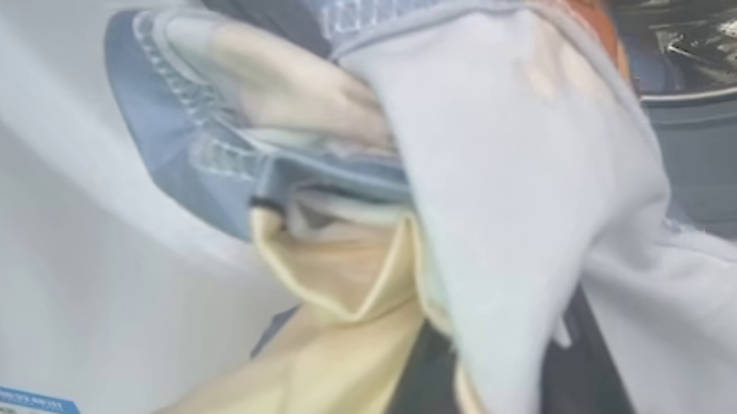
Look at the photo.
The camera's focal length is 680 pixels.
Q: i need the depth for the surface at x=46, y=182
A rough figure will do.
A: 28cm
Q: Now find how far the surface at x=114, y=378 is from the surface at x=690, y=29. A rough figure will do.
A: 45cm
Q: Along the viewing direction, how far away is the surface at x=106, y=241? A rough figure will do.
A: 30cm
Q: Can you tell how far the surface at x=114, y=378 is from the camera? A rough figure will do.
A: 39cm
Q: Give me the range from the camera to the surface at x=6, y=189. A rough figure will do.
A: 29cm
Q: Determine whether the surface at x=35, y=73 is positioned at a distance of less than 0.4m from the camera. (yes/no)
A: Yes
